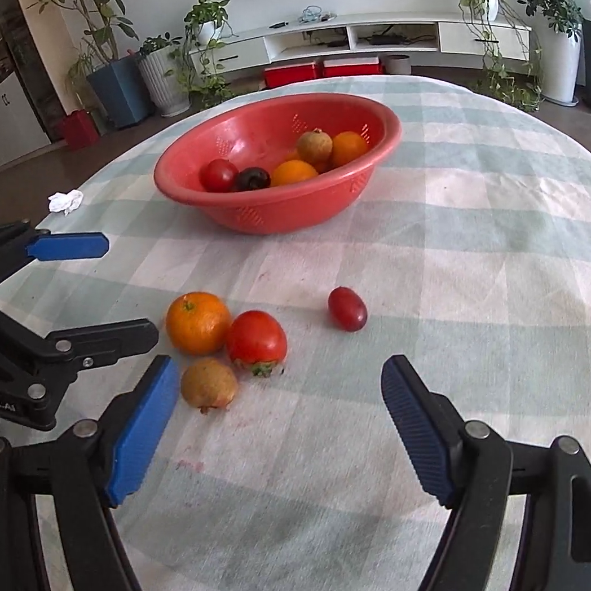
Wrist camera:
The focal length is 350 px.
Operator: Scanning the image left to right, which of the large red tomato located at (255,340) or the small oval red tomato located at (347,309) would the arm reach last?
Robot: The small oval red tomato
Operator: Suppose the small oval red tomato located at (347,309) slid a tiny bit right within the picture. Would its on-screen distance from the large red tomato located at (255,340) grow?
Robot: Yes
